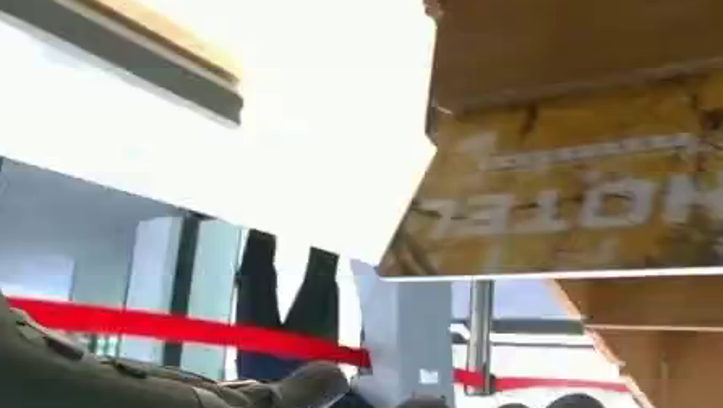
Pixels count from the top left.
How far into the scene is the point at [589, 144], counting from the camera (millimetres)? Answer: It's roughly 99 mm from the lens.
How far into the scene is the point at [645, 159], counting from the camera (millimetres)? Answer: It's roughly 91 mm from the lens.
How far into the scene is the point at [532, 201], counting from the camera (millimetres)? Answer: It's roughly 97 mm from the lens.
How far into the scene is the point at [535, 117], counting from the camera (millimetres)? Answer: It's roughly 112 mm from the lens.
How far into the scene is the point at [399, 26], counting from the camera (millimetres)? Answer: It's roughly 265 mm from the lens.
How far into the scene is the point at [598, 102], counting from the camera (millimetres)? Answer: It's roughly 106 mm from the lens.
